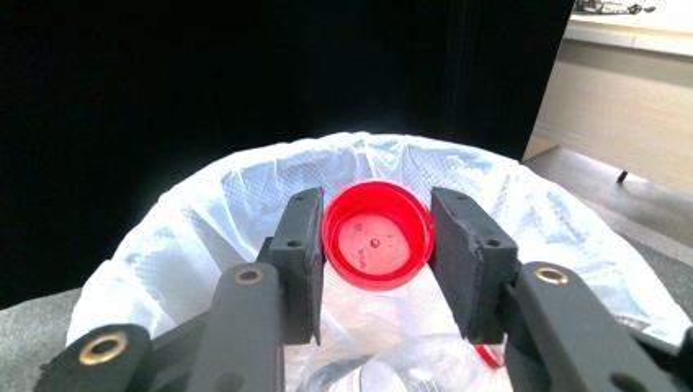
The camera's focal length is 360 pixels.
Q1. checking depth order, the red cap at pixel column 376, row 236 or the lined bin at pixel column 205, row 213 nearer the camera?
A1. red cap

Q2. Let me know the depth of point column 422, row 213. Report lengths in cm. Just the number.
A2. 10.3

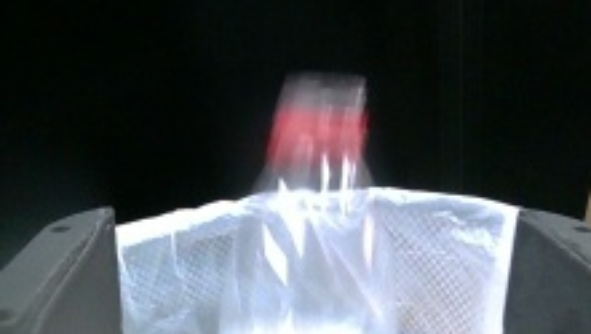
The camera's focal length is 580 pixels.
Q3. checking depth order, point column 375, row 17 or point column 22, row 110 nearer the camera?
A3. point column 22, row 110

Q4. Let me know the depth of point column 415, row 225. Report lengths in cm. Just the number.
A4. 25.9

